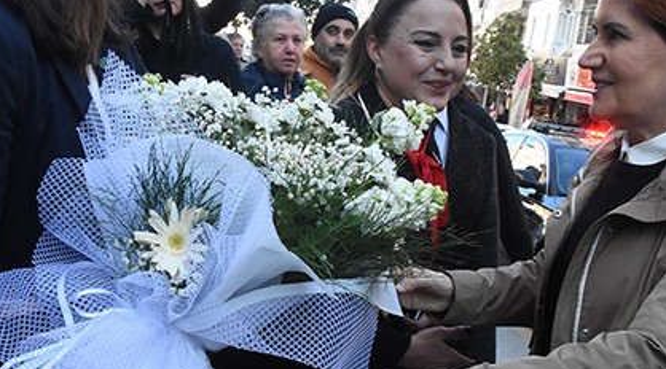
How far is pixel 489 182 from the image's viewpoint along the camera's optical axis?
2.80 metres

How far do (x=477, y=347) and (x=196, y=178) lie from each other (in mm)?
1776

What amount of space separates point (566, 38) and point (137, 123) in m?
36.7

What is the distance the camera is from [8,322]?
1.24 meters

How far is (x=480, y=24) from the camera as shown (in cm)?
4989

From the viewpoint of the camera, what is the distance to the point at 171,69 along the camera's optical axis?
3507 millimetres

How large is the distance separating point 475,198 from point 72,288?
5.64 feet

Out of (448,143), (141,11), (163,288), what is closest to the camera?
(163,288)

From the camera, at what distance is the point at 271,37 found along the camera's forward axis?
5.57m

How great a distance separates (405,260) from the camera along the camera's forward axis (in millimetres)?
1409

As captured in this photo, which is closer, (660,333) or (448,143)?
(660,333)

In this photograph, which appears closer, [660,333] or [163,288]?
[163,288]

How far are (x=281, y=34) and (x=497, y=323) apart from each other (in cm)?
370

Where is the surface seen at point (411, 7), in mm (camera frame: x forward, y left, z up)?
(2738, -274, 619)

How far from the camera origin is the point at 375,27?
285cm

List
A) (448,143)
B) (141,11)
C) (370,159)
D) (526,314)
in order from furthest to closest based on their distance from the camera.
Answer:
(141,11), (448,143), (526,314), (370,159)

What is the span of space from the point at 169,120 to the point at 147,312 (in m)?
0.36

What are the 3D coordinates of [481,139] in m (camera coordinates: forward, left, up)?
(2.86, -0.54, 0.17)

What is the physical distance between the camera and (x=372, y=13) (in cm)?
293

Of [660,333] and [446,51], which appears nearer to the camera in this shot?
[660,333]

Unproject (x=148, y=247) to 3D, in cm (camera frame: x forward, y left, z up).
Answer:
(125, 29, -10)

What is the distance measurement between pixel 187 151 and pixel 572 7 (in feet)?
121

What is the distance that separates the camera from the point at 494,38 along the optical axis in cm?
3687
